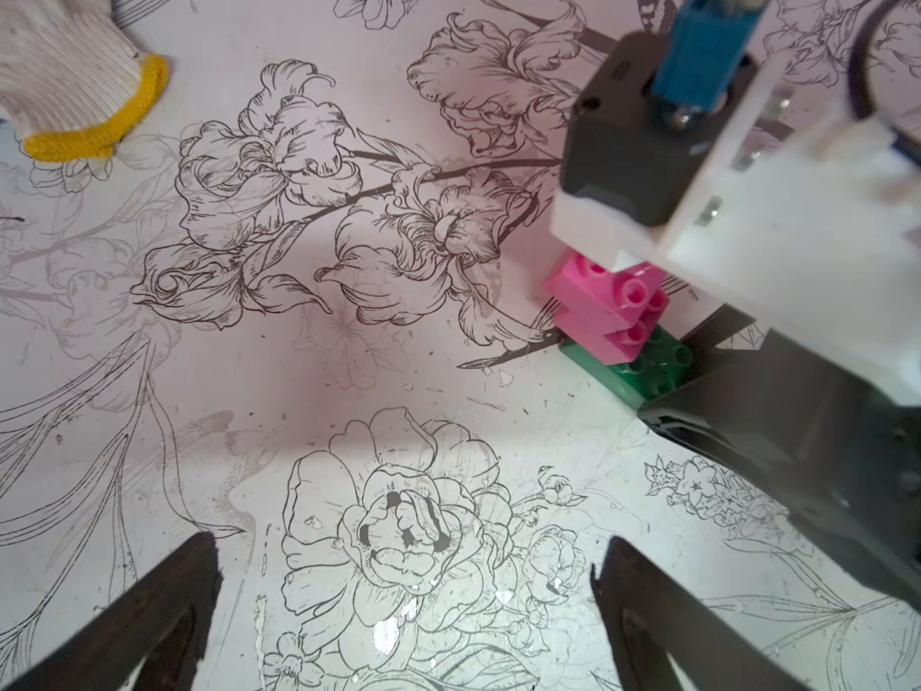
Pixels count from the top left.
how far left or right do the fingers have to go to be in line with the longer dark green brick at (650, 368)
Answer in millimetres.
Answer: 105 mm to the right.
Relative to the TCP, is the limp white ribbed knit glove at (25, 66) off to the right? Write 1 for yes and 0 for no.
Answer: 0
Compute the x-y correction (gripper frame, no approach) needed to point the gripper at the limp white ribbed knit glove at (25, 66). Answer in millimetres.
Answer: Move the gripper 183 mm to the left and 113 mm up.
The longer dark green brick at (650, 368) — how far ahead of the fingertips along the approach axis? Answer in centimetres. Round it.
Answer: About 8 cm along the axis.
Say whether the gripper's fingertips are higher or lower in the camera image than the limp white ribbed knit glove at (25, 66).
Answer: In the camera image, the gripper's fingertips appear lower than the limp white ribbed knit glove at (25, 66).
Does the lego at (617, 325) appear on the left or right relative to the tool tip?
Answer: Hmm, right.
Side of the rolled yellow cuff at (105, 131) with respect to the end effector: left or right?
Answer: That's left.
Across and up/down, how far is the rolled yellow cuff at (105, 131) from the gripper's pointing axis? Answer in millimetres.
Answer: The alignment correction needed for the rolled yellow cuff at (105, 131) in the tool frame is 143 mm to the left and 87 mm up.
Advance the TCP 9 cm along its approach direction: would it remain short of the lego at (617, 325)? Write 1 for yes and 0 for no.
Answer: 0
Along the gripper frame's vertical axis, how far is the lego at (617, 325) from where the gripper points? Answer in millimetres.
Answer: For the arm to point straight at the lego at (617, 325), its up/down shift in the tool frame is 27 mm up.
